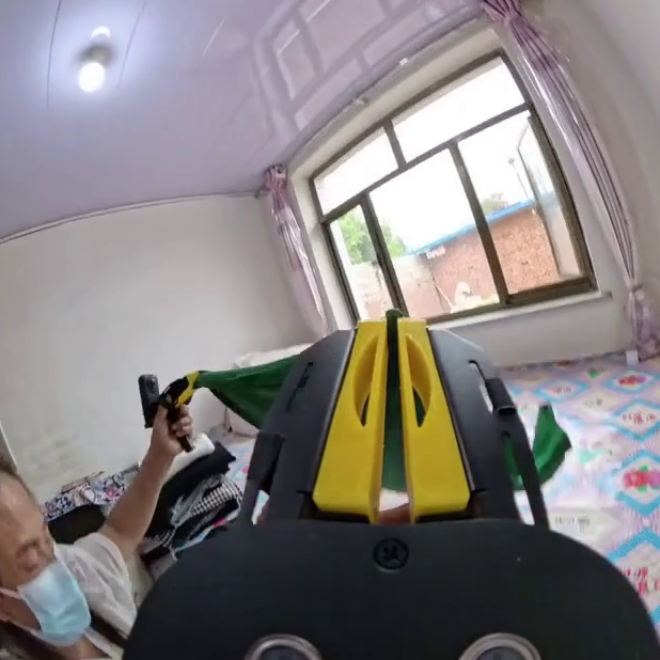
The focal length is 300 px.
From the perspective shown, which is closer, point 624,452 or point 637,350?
point 624,452

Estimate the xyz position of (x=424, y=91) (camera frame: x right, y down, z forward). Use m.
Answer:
(0.603, -1.788, 1.750)

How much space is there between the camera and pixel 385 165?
2257 millimetres

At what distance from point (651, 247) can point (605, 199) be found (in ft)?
1.26

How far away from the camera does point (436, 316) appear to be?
7.445 feet

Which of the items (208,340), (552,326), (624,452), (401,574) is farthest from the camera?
(208,340)

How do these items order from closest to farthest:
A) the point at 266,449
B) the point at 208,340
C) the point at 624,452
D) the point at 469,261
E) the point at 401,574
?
the point at 401,574 < the point at 266,449 < the point at 624,452 < the point at 469,261 < the point at 208,340

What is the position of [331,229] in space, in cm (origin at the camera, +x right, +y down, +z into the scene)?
(-0.9, -97.9, 286.2)

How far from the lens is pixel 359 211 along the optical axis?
8.438 feet

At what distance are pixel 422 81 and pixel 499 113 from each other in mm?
631

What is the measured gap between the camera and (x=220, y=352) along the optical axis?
272.2cm

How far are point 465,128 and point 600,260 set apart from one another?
1283 millimetres

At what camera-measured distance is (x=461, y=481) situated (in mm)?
58

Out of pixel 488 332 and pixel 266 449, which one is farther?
pixel 488 332

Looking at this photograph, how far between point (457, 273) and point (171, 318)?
8.042 ft

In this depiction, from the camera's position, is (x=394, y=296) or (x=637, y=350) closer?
(x=637, y=350)

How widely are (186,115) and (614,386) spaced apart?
309.5 cm

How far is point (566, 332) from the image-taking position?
1405mm

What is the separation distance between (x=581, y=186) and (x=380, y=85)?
1.60m

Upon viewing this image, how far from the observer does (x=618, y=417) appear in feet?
2.60

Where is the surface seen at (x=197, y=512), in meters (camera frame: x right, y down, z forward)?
(-0.675, 0.846, 1.249)

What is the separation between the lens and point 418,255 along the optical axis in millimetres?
2273

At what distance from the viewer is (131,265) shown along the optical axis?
8.157 feet
